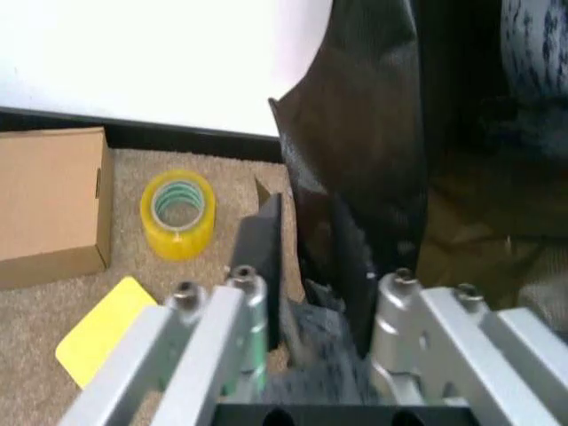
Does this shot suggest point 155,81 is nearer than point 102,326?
No

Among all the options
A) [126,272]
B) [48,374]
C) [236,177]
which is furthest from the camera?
[236,177]

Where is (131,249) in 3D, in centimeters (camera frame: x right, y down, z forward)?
(-24.1, 4.1, 45.5)

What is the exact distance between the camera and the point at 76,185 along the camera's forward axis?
16.84 inches

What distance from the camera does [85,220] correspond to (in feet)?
1.33

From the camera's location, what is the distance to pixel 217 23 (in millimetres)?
441

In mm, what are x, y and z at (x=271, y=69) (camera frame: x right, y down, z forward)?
(-22, -187, 495)

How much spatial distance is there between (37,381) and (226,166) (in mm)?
372

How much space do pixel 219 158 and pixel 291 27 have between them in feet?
0.78

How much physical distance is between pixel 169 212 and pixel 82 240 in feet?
0.42

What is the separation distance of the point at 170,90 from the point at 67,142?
0.17 m

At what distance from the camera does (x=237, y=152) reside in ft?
1.92

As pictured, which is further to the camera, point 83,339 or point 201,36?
point 201,36

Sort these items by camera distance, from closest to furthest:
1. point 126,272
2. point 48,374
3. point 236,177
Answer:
point 48,374 → point 126,272 → point 236,177

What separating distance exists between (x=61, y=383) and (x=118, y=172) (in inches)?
10.85

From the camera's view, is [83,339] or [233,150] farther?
[233,150]

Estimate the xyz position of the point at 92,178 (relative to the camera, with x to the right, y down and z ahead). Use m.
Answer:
(-0.293, -0.042, 0.440)

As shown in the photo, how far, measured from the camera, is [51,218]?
0.40 meters

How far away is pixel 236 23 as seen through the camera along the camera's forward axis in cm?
44.4

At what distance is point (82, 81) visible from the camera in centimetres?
47.2

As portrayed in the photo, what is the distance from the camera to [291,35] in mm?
463

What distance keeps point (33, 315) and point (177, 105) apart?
0.32 m

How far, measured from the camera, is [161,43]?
0.45 metres
